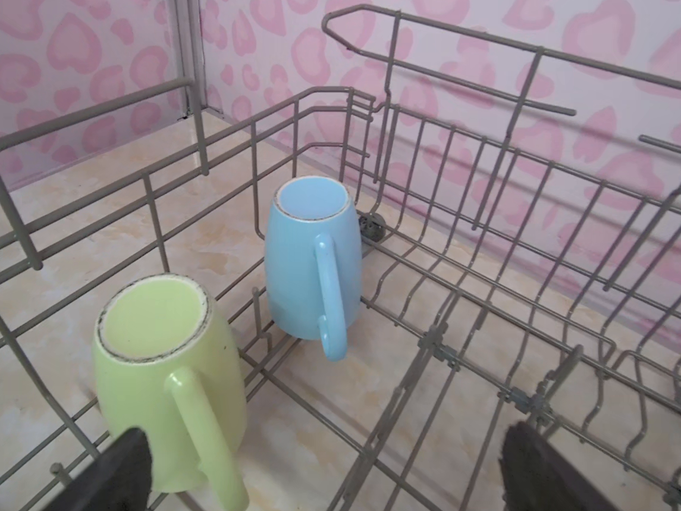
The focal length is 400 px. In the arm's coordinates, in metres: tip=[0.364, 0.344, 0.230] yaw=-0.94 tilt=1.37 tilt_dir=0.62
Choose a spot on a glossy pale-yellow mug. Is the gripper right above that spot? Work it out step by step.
Glossy pale-yellow mug: at (166, 356)
Going straight down, the gripper lands: below the picture
Gap right in the picture ~ -0.067 m
Gap up in the picture ~ 0.070 m
Picture right, in the arm's axes = (cos(yaw), sin(yaw)) = (cos(-0.94), sin(-0.94)) = (0.590, -0.808)
Picture up, in the arm's axes = (-sin(yaw), cos(yaw)) = (0.808, 0.590)
Move = gap right * picture right + gap up * picture up = -0.067 * (0.590, -0.808) + 0.070 * (0.808, 0.590) = (0.017, 0.095) m
New position = tip + move = (0.364, 0.344) + (0.017, 0.095) = (0.381, 0.439) m
Length of the move = sqrt(0.017**2 + 0.095**2) = 0.097 m
Lined up (within 0.02 m)? 0.097 >= 0.02, so no
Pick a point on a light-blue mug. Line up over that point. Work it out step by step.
Light-blue mug: at (312, 252)
Going straight down, the gripper lands: below the picture
Gap right in the picture ~ 0.002 m
Gap up in the picture ~ 0.162 m
Picture right, in the arm's axes = (cos(yaw), sin(yaw)) = (cos(-0.94), sin(-0.94)) = (0.590, -0.808)
Picture up, in the arm's axes = (-sin(yaw), cos(yaw)) = (0.808, 0.590)
Move = gap right * picture right + gap up * picture up = 0.002 * (0.590, -0.808) + 0.162 * (0.808, 0.590) = (0.132, 0.094) m
New position = tip + move = (0.364, 0.344) + (0.132, 0.094) = (0.496, 0.438) m
Length of the move = sqrt(0.132**2 + 0.094**2) = 0.162 m
Lined up to begin with (within 0.02 m)? 0.162 >= 0.02, so no
